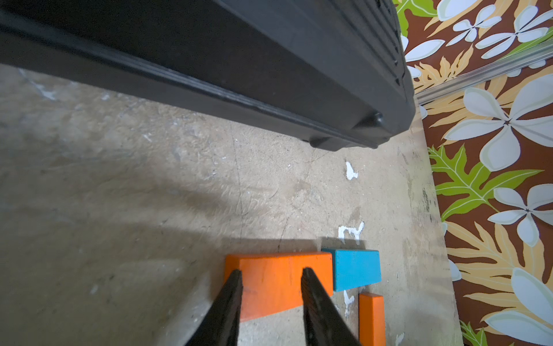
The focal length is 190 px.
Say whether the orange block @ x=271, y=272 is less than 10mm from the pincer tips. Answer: no
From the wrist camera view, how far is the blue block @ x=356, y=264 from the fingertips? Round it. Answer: Around 5in to the blue block @ x=356, y=264.
